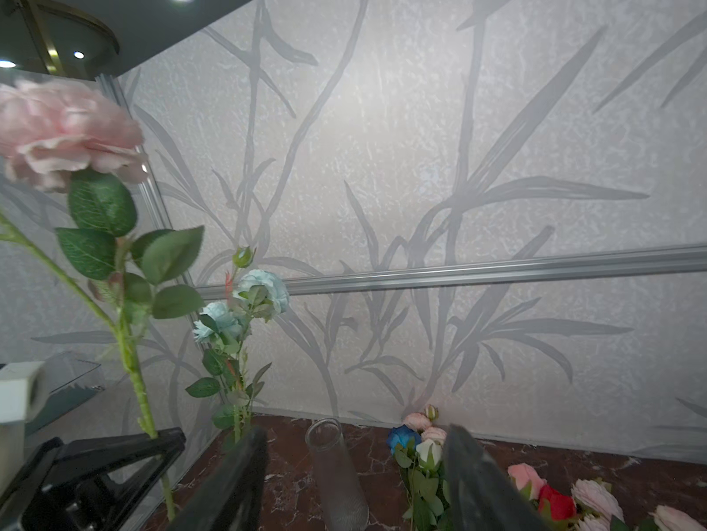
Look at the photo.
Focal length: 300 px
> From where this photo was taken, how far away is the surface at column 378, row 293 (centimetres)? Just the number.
71
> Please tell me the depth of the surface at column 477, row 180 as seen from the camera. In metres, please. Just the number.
0.56
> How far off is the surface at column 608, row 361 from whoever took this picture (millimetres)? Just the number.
576
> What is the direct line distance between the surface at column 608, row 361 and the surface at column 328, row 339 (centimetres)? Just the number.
60
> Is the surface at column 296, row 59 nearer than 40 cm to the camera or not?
no
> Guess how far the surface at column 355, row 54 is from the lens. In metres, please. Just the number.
0.55
